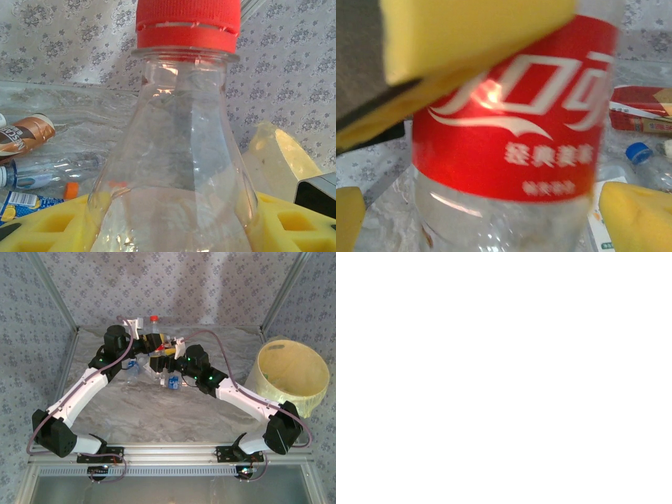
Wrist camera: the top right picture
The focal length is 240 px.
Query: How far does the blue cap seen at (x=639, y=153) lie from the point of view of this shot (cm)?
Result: 33.4 cm
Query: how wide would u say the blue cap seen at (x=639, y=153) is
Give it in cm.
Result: 3.0 cm
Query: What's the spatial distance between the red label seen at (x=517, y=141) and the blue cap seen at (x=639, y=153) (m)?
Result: 0.360 m
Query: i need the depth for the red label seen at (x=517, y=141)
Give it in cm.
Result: 5.2 cm
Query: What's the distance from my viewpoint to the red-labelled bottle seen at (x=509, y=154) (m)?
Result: 0.053 m
